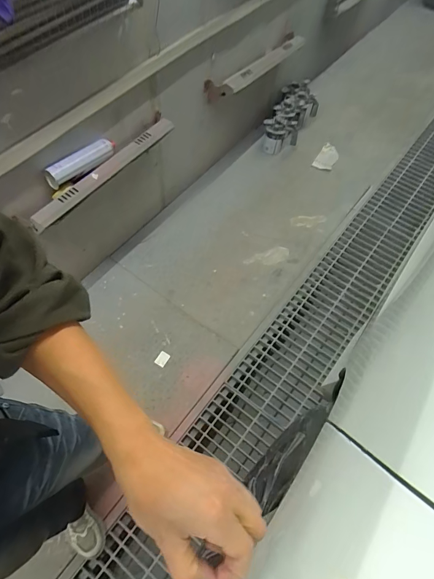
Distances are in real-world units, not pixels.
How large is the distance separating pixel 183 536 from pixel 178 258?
1463 millimetres

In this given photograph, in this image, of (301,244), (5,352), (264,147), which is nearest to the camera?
(5,352)

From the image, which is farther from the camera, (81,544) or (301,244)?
(301,244)

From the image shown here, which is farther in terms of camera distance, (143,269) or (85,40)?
(143,269)

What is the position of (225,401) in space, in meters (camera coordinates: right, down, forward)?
(0.031, 0.433, 1.276)

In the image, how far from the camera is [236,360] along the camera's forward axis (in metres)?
1.368

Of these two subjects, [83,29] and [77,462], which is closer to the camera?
[77,462]

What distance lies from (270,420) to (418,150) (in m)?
1.692

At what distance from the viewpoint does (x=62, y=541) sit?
39.14 inches

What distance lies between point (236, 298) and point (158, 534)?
1.313m

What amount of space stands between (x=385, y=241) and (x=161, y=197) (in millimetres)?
1113

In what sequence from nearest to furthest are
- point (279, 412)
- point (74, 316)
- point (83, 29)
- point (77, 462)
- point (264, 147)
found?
point (74, 316) → point (77, 462) → point (83, 29) → point (279, 412) → point (264, 147)

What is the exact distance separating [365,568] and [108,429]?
0.219 metres

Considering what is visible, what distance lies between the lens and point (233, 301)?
1.533m

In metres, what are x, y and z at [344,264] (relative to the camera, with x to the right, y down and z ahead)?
(0.594, -0.105, 1.656)

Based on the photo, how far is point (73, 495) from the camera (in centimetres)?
96.1

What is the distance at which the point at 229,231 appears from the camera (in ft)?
5.632

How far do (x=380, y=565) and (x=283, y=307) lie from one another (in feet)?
4.266

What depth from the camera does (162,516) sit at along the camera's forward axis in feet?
0.788

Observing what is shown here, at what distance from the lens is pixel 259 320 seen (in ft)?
4.868

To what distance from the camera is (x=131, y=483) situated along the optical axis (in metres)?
0.252

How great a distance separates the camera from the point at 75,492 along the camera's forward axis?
0.967 meters

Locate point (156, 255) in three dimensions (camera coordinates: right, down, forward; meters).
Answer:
(-0.294, -0.155, 1.654)
